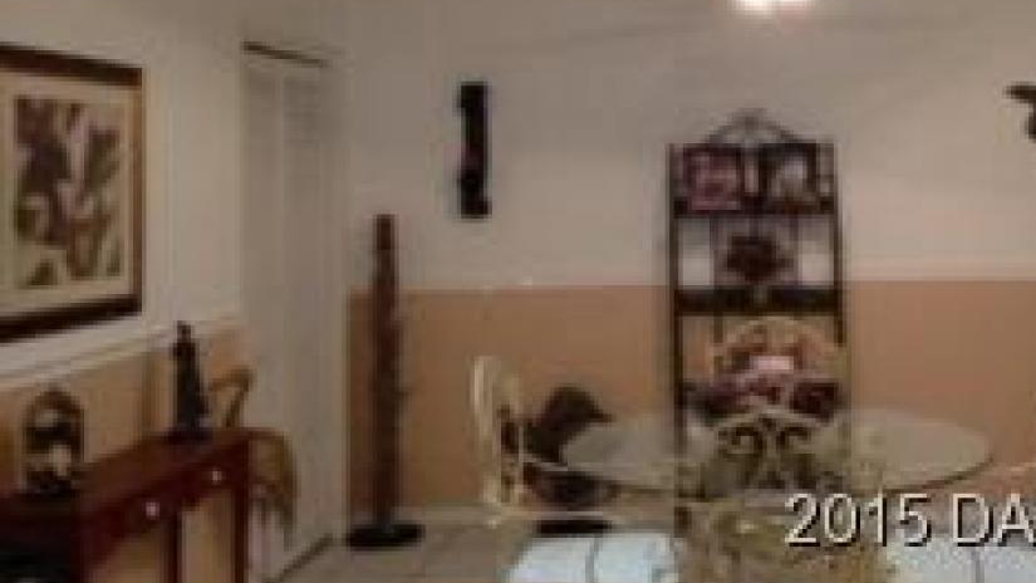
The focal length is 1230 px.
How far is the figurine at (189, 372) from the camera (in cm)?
372.7
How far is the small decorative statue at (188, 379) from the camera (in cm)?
372.7
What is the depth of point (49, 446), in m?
3.044
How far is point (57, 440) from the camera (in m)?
3.044
